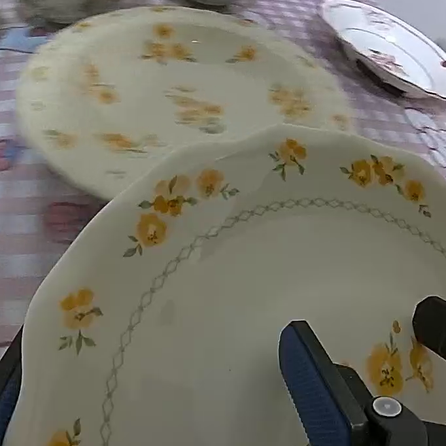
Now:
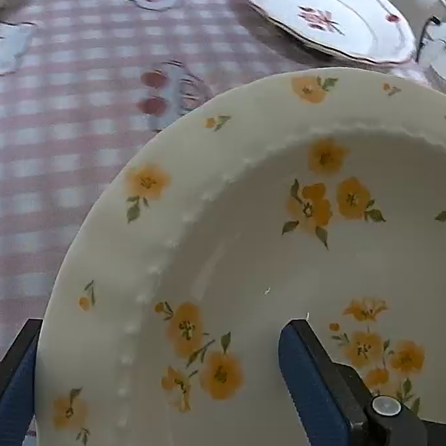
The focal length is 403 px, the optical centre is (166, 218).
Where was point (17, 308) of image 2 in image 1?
hidden
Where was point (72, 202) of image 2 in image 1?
hidden
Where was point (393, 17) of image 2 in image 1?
out of view
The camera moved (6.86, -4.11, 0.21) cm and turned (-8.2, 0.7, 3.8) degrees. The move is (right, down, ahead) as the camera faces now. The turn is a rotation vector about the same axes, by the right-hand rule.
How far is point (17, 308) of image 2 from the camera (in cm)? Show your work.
Match in image 1: hidden, so can't triangulate
Estimated depth ≈ 18.4 cm
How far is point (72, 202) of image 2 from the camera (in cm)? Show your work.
Match in image 1: hidden, so can't triangulate
Estimated depth ≈ 21.5 cm
